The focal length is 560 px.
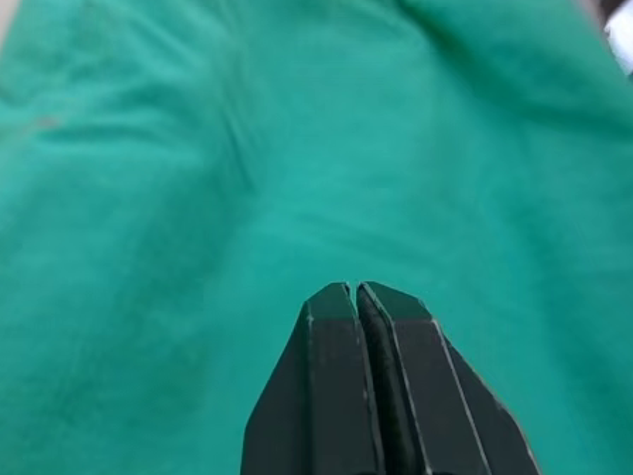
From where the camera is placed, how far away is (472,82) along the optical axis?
0.662ft

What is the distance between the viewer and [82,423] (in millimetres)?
106

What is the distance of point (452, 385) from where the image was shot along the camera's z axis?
0.219 ft

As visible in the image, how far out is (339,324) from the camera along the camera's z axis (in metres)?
0.074

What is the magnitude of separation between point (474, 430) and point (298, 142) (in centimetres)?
12.5

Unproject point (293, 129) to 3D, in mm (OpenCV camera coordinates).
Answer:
(-8, -34, 177)

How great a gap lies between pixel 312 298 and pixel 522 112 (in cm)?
14.1

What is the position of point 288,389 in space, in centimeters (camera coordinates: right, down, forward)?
(-0.3, 1.9, 6.8)

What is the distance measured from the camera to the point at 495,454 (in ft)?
0.197

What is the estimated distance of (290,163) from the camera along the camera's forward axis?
167 mm

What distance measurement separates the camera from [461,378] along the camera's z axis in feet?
0.223

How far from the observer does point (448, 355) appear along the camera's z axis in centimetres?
7.1

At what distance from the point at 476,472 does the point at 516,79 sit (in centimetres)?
16.7

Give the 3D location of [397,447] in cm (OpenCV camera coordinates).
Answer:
(0.9, 2.4, 6.2)

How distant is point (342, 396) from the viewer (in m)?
0.065
